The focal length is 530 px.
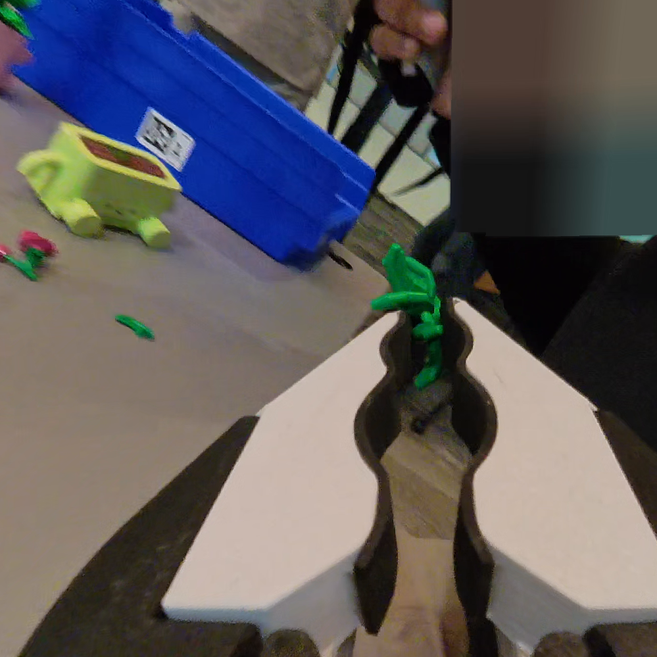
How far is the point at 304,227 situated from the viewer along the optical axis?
483 millimetres

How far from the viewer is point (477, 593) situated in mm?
70

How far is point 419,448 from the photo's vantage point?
1.820 meters

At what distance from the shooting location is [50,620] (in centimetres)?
6.8

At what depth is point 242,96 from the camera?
0.458 metres

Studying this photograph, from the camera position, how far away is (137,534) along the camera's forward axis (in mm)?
78

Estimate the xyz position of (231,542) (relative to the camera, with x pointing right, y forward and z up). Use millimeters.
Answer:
(-12, 74, -29)

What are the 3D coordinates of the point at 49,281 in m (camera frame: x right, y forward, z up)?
(-0.125, 0.287, 0.020)

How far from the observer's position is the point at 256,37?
1.202 metres

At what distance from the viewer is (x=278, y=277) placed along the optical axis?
0.474m

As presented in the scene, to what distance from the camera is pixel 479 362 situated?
0.105 metres

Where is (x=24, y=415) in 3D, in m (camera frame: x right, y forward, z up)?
(-0.101, 0.210, -0.032)
